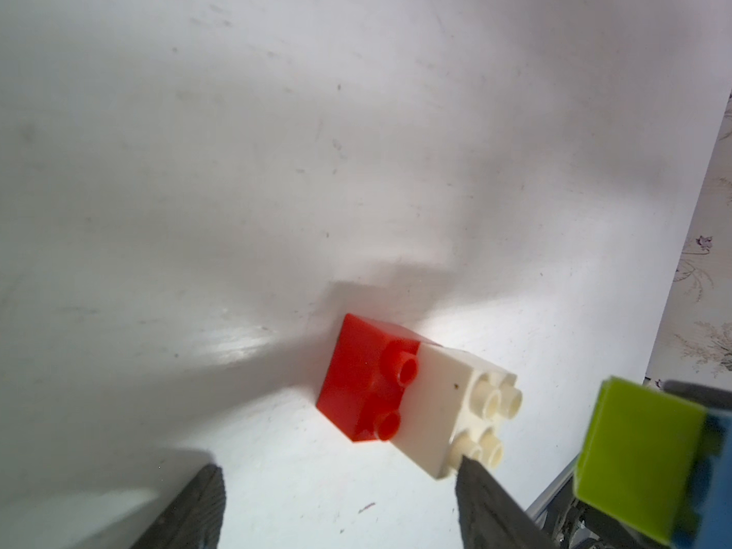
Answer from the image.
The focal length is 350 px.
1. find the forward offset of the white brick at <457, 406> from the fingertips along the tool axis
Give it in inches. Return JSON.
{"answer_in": 0.3}
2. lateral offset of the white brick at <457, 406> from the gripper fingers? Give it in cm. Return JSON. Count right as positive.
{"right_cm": 3.2}
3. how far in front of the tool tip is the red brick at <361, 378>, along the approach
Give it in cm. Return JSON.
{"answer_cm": 1.6}
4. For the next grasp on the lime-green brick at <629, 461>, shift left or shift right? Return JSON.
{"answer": "right"}
